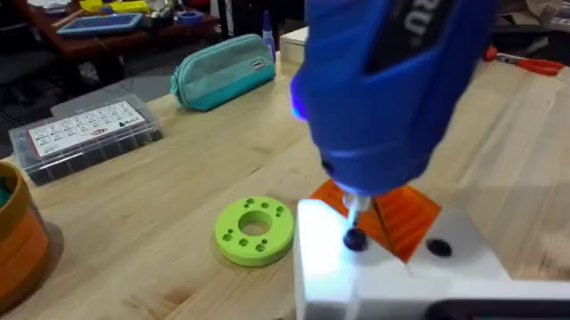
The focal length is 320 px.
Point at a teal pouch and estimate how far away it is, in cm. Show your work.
Position in the image: (223, 68)
Edges: (209, 46), (234, 97)
Size in the image = sqrt((234 - 209)^2 + (97 - 46)^2) = 57 px
Real size: about 10.4 cm
Distance = focal length * real size / size in the image = 320 * 10.4 / 57 = 58.4 cm
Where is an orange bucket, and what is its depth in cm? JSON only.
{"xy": [18, 244], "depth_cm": 29.1}
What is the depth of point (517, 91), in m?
0.655
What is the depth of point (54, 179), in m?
0.457
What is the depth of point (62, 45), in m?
1.254
